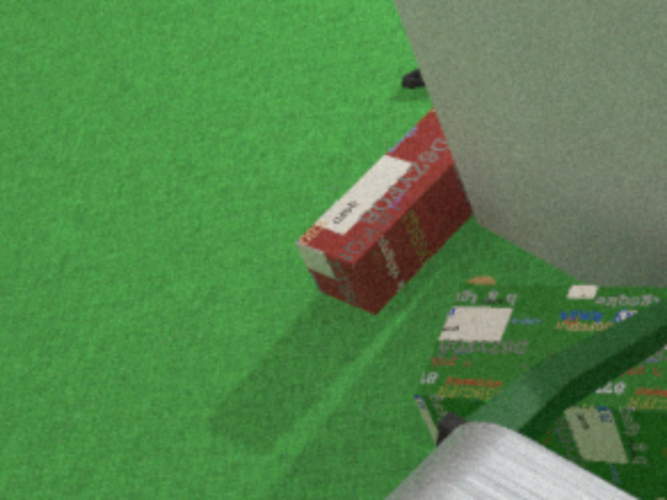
Find the distance between the box near [649, 421] and the camera.
[a] 11.6 cm [b] 19.0 cm [c] 31.2 cm [d] 51.2 cm
-> [d] 51.2 cm
As seen in the photo, which lies farther from the camera: the point at [460, 240] or the point at [636, 323]?
[a] the point at [460, 240] [b] the point at [636, 323]
-> [a] the point at [460, 240]
Going by depth from the camera, is the point at [599, 160] the nearer one relative to the point at [430, 243]?
[a] No [b] Yes
-> [b] Yes
Give me the depth of the point at [633, 485].
[a] 105.3 cm [b] 54.5 cm
-> [b] 54.5 cm
Work out how far the point at [261, 462] is from the camera's viewpoint.
[a] 136.4 cm [b] 66.0 cm
-> [b] 66.0 cm
Is distance camera to the point at [432, 28] smaller than 140 cm?
[a] No [b] Yes
-> [b] Yes
